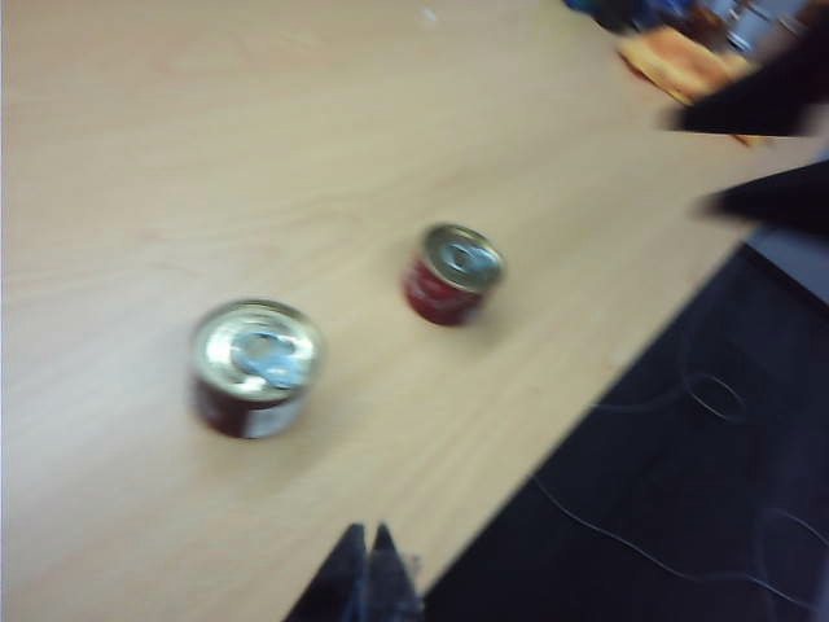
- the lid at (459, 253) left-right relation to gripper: Right
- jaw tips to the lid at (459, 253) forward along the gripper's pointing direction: 26.2 centimeters
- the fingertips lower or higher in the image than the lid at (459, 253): Lower
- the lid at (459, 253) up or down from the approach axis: Down
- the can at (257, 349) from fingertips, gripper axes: Left 6.7 centimeters, down 6.2 centimeters, forward 15.6 centimeters
